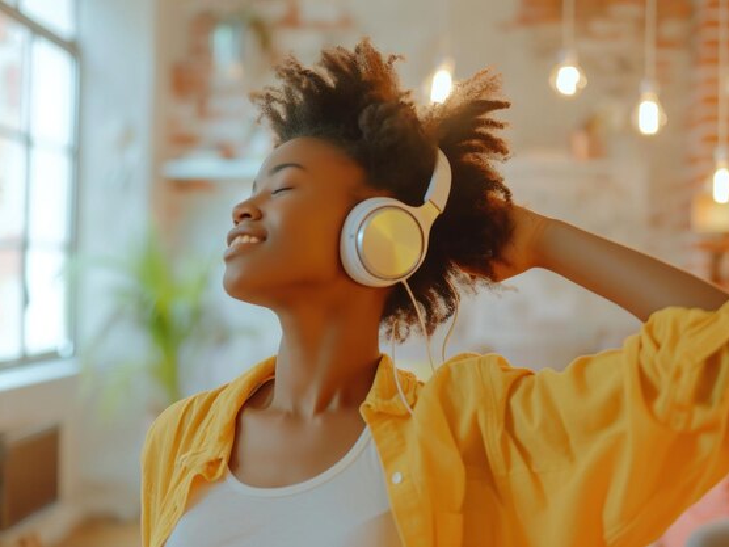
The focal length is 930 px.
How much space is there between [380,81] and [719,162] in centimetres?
304

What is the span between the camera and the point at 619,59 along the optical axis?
187 inches

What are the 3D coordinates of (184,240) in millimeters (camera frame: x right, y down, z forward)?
(-927, -169, 4803)

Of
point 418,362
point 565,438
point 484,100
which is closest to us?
point 565,438

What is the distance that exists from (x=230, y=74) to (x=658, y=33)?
2.19m

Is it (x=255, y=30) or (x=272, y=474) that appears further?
(x=255, y=30)

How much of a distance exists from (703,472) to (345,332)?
396mm

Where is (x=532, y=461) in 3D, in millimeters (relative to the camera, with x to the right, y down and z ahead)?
(156, 173, 861)

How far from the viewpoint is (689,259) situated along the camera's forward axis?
4644 mm

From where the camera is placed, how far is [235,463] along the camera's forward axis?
992 millimetres

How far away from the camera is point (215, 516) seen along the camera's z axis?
3.07 ft

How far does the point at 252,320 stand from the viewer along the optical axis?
476 cm

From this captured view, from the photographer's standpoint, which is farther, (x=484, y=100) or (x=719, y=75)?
(x=719, y=75)

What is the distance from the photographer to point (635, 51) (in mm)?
4762

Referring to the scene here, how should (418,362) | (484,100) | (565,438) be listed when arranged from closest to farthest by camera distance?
(565,438), (484,100), (418,362)

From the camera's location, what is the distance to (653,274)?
88cm

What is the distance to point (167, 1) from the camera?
473cm

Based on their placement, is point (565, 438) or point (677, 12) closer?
point (565, 438)

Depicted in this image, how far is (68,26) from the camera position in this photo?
4.42 meters

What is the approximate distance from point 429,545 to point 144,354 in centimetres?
372

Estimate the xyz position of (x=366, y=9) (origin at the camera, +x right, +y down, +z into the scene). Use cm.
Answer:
(1, -136, 481)

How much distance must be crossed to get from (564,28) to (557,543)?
14.0 ft

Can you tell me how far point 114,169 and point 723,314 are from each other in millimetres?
4000
